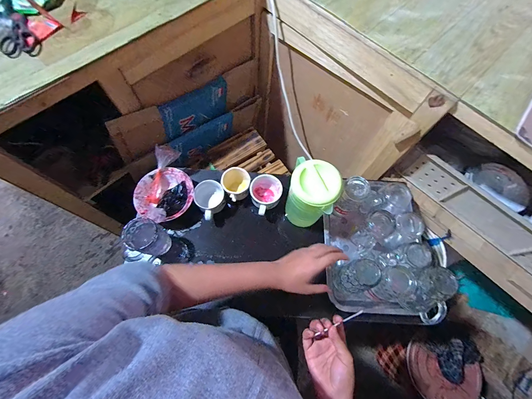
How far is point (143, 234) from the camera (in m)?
0.58
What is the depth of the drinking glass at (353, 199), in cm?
67.5
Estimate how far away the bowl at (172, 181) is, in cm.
68.8
